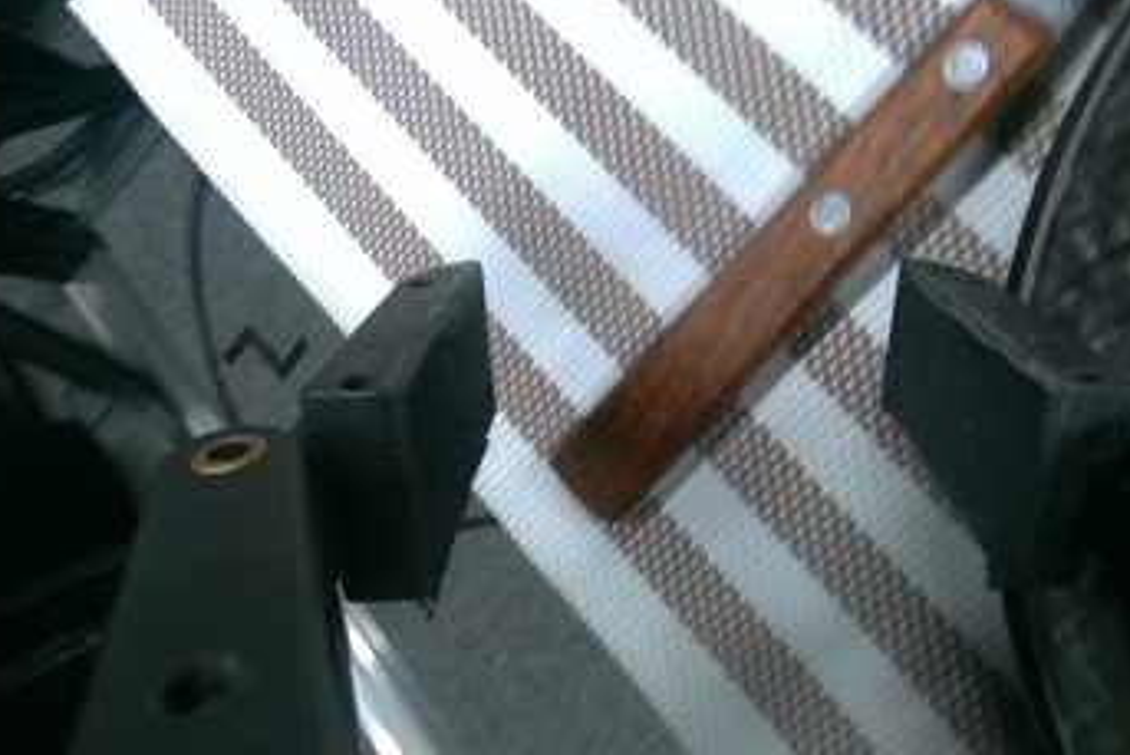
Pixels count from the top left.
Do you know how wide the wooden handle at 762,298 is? Around 1.3 centimetres.
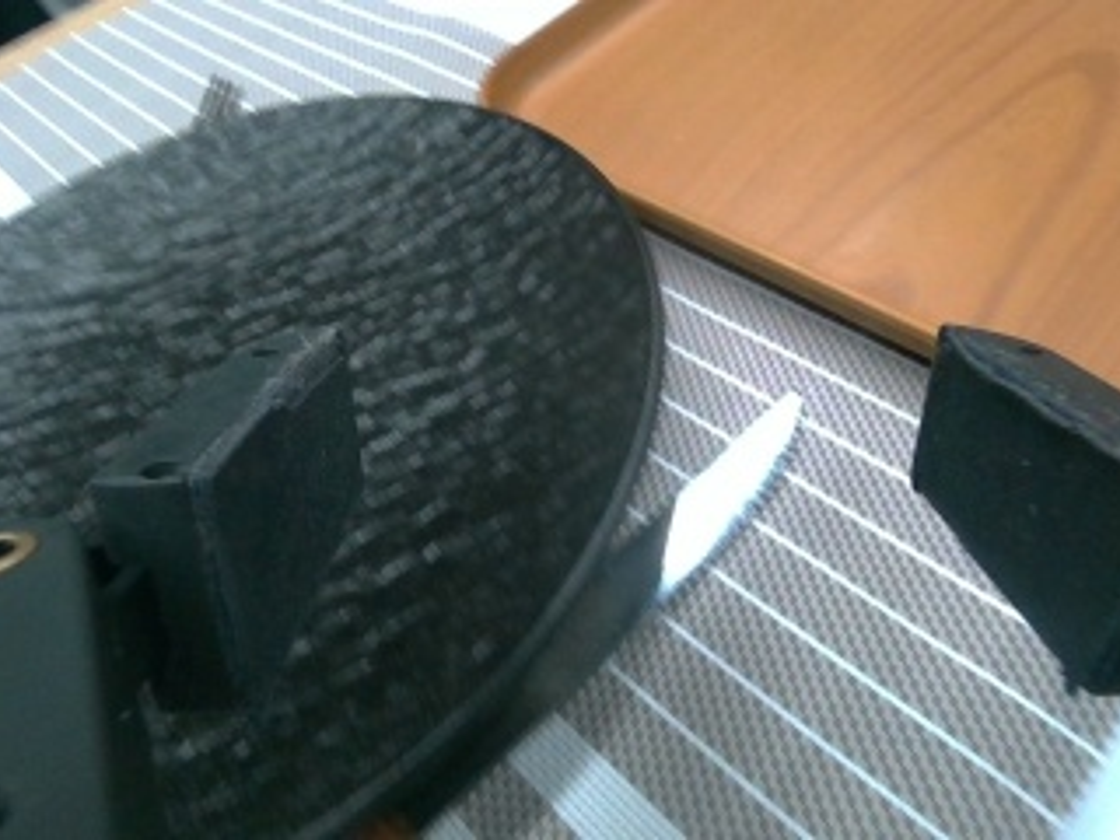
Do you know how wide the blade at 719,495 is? Around 1.1 centimetres.
